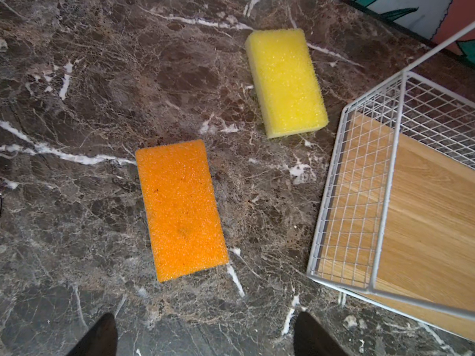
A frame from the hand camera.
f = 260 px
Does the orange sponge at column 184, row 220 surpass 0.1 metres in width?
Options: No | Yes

No

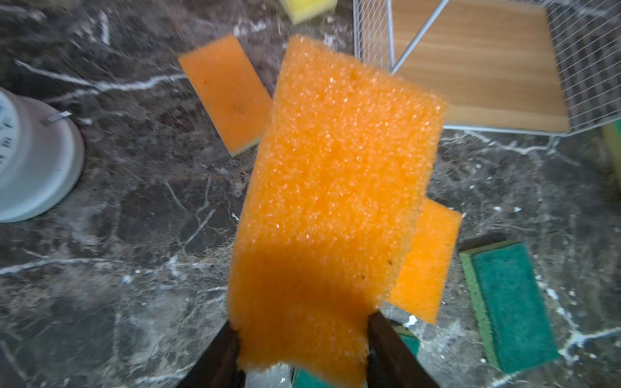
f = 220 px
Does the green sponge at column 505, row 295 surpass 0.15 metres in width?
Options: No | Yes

No

